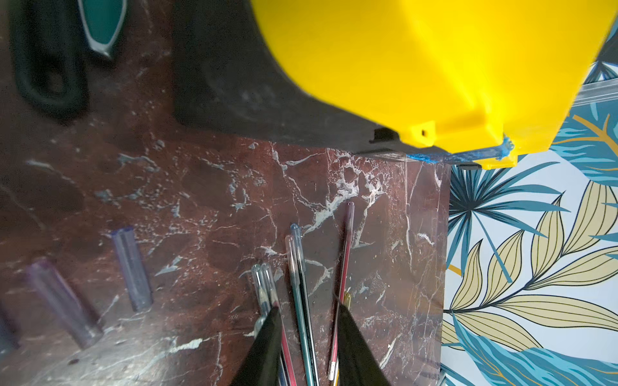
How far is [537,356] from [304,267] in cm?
70.9

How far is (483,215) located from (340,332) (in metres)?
0.738

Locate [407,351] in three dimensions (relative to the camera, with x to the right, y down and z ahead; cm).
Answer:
(20.0, 30.4, 43.9)

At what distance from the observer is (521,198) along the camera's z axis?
58.2 cm

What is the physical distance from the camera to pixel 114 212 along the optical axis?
0.411ft

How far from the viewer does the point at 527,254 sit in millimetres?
560

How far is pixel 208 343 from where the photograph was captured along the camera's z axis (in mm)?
163

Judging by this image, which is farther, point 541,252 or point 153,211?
point 541,252

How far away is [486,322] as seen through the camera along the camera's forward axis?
0.600 meters

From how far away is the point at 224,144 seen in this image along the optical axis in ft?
0.556

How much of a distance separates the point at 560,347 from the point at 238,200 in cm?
79.6

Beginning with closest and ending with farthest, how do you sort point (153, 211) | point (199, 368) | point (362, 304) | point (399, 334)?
point (153, 211) → point (199, 368) → point (362, 304) → point (399, 334)

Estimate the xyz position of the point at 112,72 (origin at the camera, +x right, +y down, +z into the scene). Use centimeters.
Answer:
(-11.2, -6.4, 12.3)

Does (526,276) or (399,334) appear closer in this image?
(399,334)

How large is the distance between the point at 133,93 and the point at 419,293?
1.859ft

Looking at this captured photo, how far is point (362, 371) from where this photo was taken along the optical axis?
61mm

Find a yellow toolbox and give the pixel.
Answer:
(401, 67)

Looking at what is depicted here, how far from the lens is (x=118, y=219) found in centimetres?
12.6
